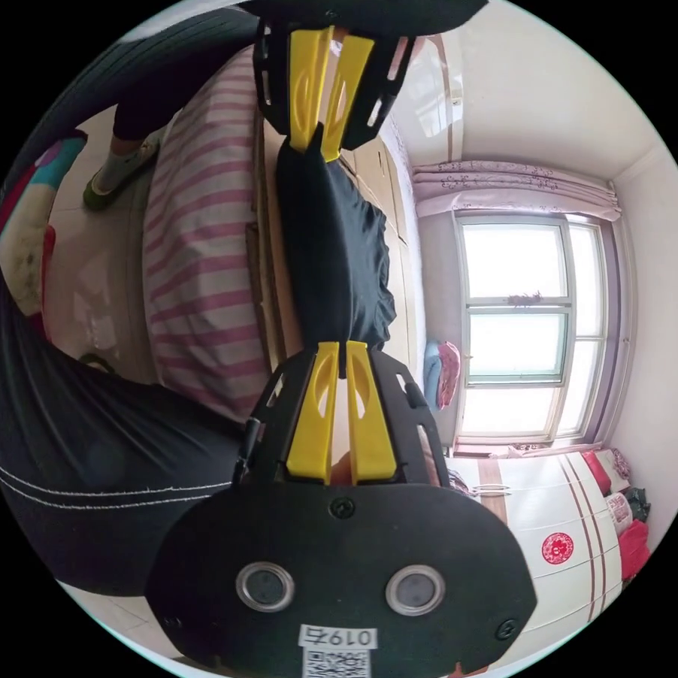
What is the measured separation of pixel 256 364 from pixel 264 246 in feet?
0.488

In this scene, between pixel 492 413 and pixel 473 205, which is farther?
pixel 492 413

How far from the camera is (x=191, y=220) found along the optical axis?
0.234 metres

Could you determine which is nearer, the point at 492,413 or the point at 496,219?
the point at 496,219

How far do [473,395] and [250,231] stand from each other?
3.863 meters

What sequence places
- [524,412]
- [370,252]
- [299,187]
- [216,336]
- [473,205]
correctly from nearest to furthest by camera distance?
[299,187] → [216,336] → [370,252] → [473,205] → [524,412]

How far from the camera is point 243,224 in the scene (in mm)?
238

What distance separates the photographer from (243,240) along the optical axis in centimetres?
24.1

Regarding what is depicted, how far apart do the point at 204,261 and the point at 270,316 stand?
126mm

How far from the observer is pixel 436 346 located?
248.6cm

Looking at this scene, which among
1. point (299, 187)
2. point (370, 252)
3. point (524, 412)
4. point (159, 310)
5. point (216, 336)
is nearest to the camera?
point (299, 187)

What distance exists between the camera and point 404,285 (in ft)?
3.632

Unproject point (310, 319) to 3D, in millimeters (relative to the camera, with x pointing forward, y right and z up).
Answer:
(255, -34, 24)

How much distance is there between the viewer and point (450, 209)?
7.680ft

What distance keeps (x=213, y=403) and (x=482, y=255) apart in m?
3.622

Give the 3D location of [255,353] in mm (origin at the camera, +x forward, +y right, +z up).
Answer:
(262, -109, -19)

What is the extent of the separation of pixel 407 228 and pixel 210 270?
1.806 m

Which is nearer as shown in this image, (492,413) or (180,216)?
(180,216)

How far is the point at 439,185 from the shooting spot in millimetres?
2243

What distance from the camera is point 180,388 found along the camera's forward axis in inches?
13.15

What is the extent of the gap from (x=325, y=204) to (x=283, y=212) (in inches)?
2.38

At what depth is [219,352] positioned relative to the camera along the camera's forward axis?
0.858ft

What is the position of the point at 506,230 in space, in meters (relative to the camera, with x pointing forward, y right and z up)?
(2.366, 2.558, 1.678)
